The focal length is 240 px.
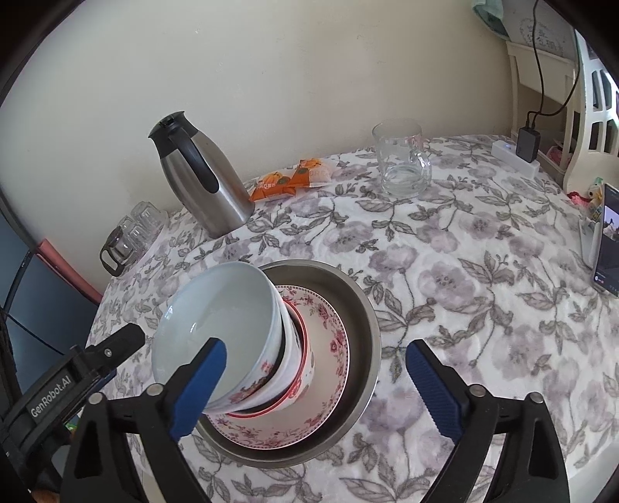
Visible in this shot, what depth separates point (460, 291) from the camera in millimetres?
250

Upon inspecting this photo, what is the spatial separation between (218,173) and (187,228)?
0.239 m

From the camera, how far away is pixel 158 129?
0.951ft

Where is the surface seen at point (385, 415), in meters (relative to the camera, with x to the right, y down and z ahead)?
(0.073, 0.145, 0.204)

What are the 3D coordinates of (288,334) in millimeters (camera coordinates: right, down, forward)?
(-16, 39, 150)

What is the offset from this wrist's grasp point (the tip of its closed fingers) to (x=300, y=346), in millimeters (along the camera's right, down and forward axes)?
(-11, 17, 40)

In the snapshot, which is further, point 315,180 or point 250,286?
point 315,180

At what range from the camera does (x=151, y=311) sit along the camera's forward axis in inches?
16.14

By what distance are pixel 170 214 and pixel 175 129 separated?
1.487 ft

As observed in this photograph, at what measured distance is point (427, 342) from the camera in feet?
0.759

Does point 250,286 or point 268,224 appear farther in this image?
point 268,224

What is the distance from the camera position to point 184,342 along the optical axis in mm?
170

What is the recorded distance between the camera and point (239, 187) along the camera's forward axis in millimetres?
448

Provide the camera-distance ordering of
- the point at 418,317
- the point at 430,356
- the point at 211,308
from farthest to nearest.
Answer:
1. the point at 418,317
2. the point at 211,308
3. the point at 430,356

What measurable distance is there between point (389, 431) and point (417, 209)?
1.001ft

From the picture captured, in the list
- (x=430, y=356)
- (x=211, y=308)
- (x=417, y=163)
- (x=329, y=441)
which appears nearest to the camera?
(x=430, y=356)

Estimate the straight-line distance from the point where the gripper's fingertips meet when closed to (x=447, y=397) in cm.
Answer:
8.0

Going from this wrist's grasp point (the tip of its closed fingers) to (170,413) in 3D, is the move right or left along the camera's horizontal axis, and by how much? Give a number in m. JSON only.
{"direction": "left", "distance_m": 0.048}

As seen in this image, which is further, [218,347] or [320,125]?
[320,125]

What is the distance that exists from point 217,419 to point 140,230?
0.590 meters

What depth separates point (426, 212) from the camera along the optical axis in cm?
32.9

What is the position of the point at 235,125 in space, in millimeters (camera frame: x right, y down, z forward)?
(-195, -371, 490)

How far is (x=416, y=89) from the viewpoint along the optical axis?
399 millimetres

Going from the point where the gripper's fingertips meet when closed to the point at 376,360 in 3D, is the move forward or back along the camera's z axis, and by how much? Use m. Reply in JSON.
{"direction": "forward", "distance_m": 0.054}

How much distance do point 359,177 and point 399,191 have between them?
4.11 inches

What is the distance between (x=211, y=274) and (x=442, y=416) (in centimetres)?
18.5

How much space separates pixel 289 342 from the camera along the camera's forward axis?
14.6 cm
